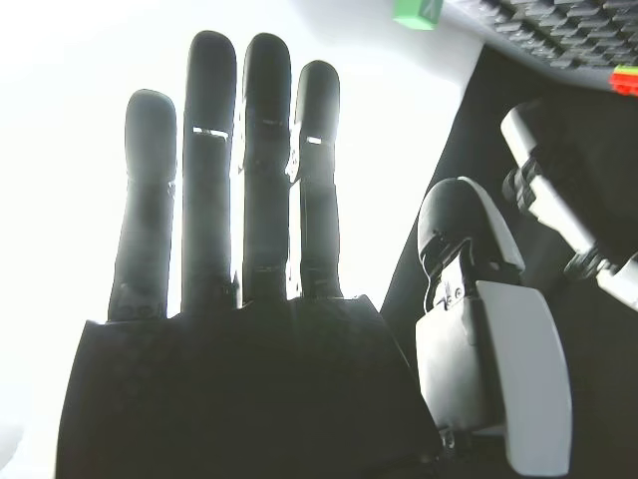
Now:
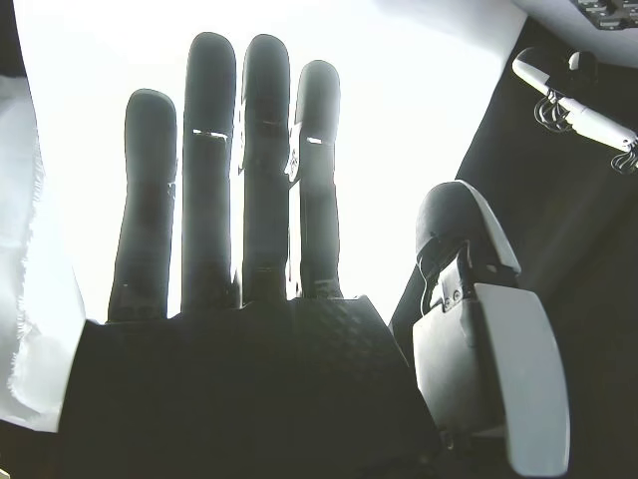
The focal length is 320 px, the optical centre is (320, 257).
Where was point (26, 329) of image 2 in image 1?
out of view
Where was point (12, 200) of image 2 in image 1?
out of view
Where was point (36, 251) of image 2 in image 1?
out of view
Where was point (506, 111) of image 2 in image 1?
[471, 138]
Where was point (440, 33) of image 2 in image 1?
[392, 65]
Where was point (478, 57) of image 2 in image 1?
[435, 86]
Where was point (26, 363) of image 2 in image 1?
out of view
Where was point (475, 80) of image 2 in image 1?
[434, 109]
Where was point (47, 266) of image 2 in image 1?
out of view
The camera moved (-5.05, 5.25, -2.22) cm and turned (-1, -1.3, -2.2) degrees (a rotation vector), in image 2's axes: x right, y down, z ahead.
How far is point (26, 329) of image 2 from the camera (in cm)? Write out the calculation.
Same point in image 1: out of view, so can't triangulate
Depth by eye ≈ 34.3 cm
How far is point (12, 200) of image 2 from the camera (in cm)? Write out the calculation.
Same point in image 1: out of view, so can't triangulate
Depth by eye ≈ 30.1 cm
